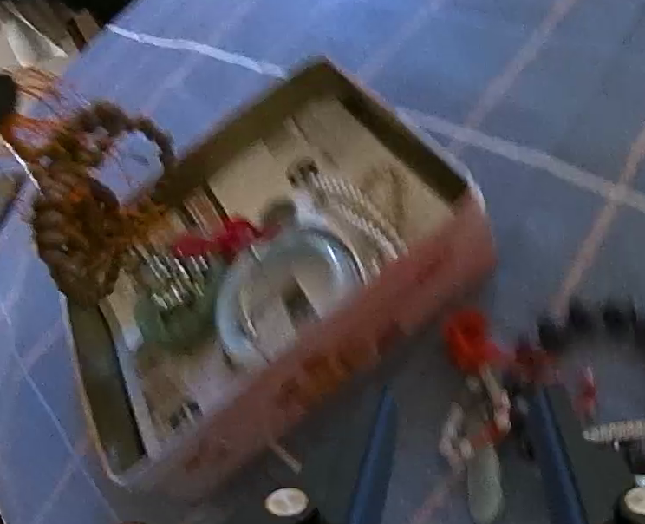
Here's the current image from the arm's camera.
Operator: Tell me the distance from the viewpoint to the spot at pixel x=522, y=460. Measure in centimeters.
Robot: about 18.1 cm
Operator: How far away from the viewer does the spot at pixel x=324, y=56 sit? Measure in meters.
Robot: about 0.283 m
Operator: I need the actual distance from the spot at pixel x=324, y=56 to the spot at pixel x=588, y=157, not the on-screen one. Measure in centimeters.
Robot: about 15.3 cm
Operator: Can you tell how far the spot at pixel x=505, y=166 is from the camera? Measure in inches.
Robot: about 9.8 in
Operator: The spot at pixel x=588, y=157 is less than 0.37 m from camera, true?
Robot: yes
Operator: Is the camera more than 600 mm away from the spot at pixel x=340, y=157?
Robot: no
